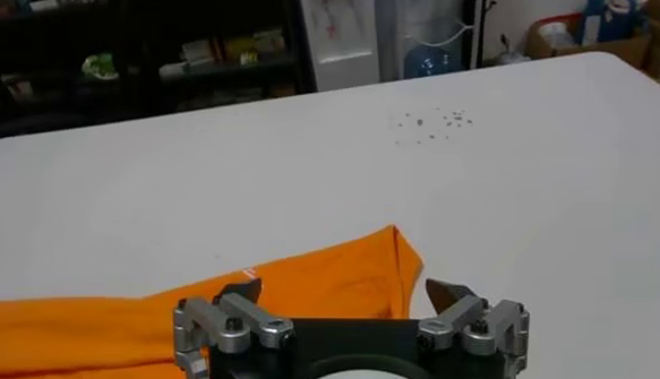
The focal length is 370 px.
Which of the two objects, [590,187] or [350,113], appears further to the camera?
[350,113]

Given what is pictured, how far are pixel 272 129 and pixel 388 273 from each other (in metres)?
0.35

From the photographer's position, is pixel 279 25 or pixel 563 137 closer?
pixel 563 137

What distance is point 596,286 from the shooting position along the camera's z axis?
31.5cm

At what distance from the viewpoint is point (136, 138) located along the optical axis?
665 millimetres

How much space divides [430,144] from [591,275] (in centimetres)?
24.9

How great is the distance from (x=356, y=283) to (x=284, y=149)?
0.891 feet

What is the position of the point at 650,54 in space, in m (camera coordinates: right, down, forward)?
(1.411, -0.593, 1.645)

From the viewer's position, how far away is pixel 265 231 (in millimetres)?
433

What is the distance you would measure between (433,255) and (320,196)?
0.16m

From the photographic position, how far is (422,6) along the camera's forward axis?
6.204 feet

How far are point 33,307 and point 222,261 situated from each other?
0.20 meters

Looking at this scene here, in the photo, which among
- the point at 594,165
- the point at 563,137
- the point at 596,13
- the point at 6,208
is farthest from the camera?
the point at 596,13

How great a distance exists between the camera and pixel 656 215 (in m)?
0.36

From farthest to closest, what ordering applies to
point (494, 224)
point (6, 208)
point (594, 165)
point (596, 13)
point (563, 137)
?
point (596, 13) → point (6, 208) → point (563, 137) → point (594, 165) → point (494, 224)

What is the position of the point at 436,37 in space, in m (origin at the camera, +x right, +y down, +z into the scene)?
(0.562, -0.802, 1.973)

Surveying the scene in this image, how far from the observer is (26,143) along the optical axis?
2.396ft

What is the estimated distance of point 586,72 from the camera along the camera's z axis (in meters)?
0.58

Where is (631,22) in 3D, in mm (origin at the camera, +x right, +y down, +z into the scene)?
(1343, -747, 1668)

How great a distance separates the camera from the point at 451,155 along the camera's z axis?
0.48 meters

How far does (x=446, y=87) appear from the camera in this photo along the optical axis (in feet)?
2.04

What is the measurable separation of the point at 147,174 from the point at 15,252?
19.2cm

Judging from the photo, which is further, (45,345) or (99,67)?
(99,67)
